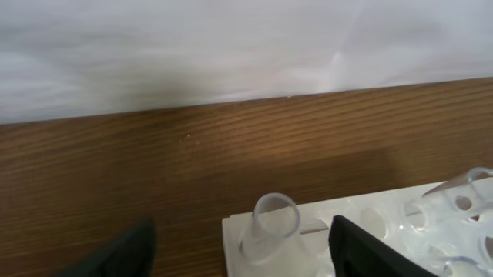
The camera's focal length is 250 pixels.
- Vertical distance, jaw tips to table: 119mm
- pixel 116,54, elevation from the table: 72mm
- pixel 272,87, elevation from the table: 17mm
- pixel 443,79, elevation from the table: 0mm
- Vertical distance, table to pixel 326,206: 90mm
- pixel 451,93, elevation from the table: 0mm
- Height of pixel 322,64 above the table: 44mm
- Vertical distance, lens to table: 220mm
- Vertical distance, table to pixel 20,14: 110mm
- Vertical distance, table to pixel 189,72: 46mm
